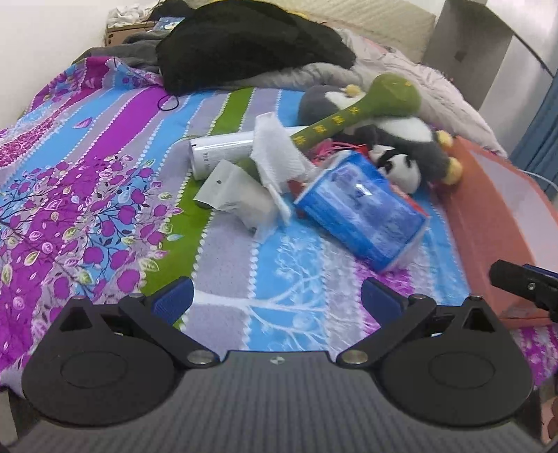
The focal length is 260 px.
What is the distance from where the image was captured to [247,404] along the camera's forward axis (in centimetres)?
4.4

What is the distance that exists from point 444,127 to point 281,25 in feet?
1.780

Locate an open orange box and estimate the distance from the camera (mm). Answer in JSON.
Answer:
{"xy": [488, 216], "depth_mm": 297}

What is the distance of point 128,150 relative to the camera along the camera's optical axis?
35.0cm

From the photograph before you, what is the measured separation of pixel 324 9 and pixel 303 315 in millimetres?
1906

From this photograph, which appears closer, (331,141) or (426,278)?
(426,278)

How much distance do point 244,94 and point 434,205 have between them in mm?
449

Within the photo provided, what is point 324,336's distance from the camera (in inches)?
9.10

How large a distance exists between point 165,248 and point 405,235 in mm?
263

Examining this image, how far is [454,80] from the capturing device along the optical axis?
5.244 ft

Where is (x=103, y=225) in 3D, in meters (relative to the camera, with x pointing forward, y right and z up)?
(0.246, -0.197, -0.008)

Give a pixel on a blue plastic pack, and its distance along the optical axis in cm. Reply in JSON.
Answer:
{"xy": [359, 212], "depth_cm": 30.0}

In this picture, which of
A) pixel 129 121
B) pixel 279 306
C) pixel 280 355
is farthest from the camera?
pixel 129 121

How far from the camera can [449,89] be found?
1.002 m

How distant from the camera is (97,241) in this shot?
0.235 m

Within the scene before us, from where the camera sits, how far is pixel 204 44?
46.2 cm

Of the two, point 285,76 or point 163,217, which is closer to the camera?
point 163,217

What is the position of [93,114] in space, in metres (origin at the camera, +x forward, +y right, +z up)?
(0.405, -0.381, 0.215)

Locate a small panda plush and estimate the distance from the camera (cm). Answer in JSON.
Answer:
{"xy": [401, 167], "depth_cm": 30.7}

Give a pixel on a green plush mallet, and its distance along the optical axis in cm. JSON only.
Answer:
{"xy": [359, 111], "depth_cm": 37.6}

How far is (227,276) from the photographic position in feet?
0.830

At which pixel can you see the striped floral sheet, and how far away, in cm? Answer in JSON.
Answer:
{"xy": [87, 195], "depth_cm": 28.0}

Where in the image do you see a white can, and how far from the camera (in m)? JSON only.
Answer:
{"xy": [220, 153], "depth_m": 0.330}
